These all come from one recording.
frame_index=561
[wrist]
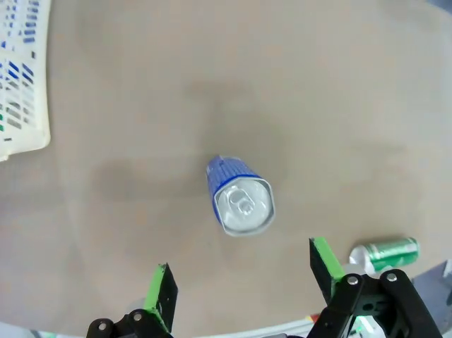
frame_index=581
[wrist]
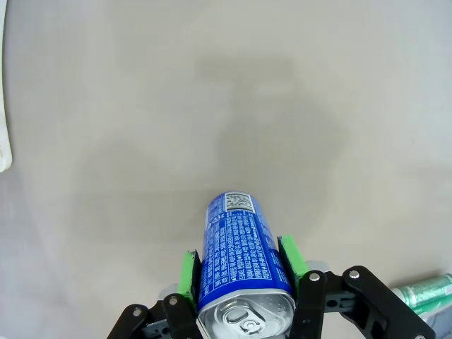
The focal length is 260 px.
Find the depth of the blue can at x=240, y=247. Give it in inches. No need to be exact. It's about 5 in away.
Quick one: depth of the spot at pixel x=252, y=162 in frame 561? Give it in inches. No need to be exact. 13 in from the camera.
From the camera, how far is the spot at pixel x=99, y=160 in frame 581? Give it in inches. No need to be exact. The spot at pixel x=99, y=160 in frame 581 sits about 9 in away.
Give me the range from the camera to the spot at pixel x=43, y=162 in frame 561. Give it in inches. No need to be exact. Close to 12 in.
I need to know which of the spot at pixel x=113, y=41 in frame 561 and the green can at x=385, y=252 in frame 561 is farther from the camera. My answer is the green can at x=385, y=252 in frame 561.
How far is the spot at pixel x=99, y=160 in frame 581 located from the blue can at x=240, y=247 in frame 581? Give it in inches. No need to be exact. Straight line: 7 in.
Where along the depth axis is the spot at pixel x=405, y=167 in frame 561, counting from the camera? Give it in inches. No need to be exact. 15 in.
